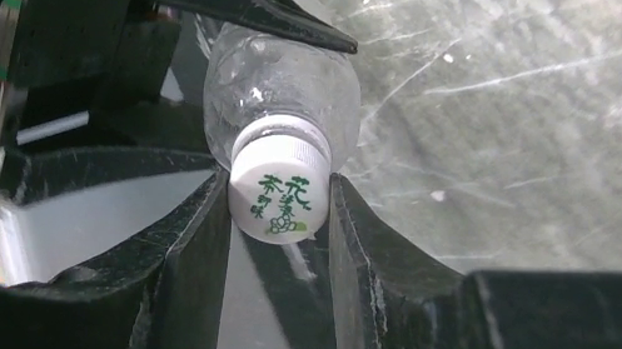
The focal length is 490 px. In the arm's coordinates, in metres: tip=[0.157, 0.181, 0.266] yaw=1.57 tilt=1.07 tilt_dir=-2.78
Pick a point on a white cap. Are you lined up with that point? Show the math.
White cap: at (280, 170)
Spot straight below the gripper: (279, 184)
Error right in the image ≈ 0.008 m
Error up in the image ≈ 0.005 m
Image right, in the arm's axes = (cos(yaw), sin(yaw)) = (cos(1.57), sin(1.57)) = (0.001, 1.000)
Image up, in the arm's axes = (-sin(yaw), cos(yaw)) = (-1.000, 0.001)
Move = error right * image right + error up * image up = 0.008 * (0.001, 1.000) + 0.005 * (-1.000, 0.001) = (-0.005, 0.008) m
New position = tip + move = (0.157, 0.181) + (-0.005, 0.008) = (0.152, 0.189) m
Distance to move = sqrt((-0.005)^2 + 0.008^2) = 0.009 m
Lined up (within 0.02 m)? 0.009 < 0.02, so yes
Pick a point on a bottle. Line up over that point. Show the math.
Bottle: at (280, 95)
Spot straight below the gripper: (279, 184)
Error right in the image ≈ -0.010 m
Error up in the image ≈ 0.030 m
Image right, in the arm's axes = (cos(yaw), sin(yaw)) = (cos(1.57), sin(1.57)) = (0.001, 1.000)
Image up, in the arm's axes = (-sin(yaw), cos(yaw)) = (-1.000, 0.001)
Move = error right * image right + error up * image up = -0.010 * (0.001, 1.000) + 0.030 * (-1.000, 0.001) = (-0.030, -0.010) m
New position = tip + move = (0.157, 0.181) + (-0.030, -0.010) = (0.127, 0.171) m
Distance to move = sqrt((-0.030)^2 + (-0.010)^2) = 0.032 m
Already lined up (within 0.02 m)? 0.032 >= 0.02, so no
